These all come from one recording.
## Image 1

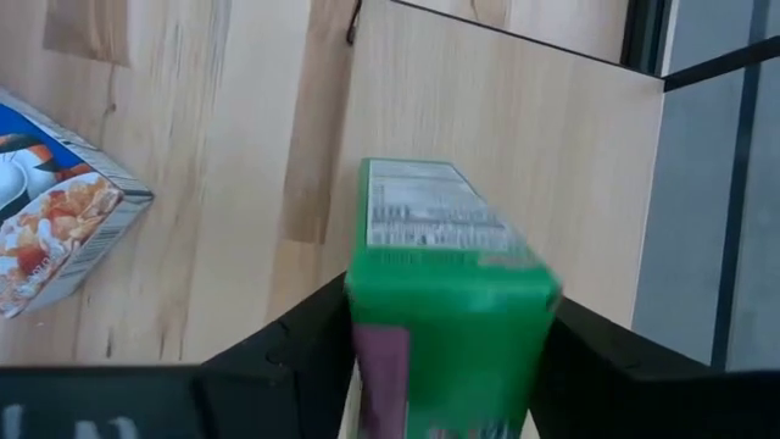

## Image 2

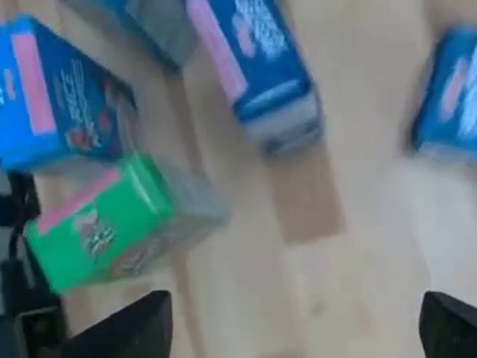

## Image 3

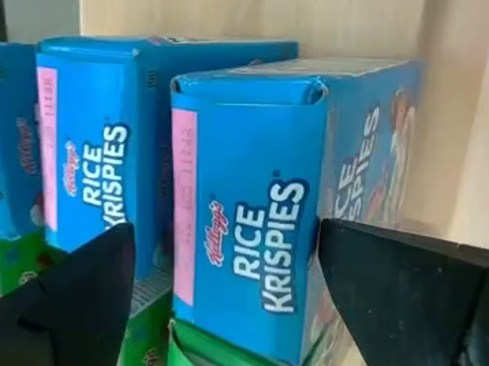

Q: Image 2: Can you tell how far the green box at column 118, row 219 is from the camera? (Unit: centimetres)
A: 22.1cm.
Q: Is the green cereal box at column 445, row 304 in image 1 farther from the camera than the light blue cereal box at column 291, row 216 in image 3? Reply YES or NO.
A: NO.
